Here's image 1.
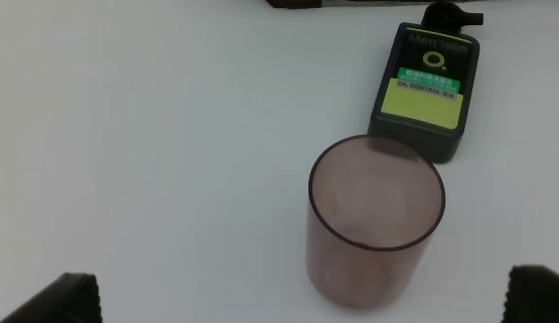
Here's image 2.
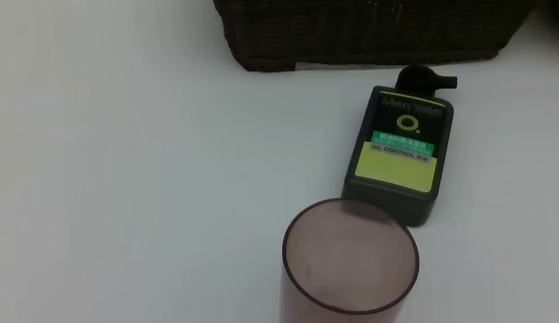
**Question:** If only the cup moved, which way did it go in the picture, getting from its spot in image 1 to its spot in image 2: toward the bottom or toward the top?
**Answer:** Toward the bottom

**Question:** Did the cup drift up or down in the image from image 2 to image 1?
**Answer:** Up

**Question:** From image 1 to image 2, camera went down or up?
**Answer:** Up

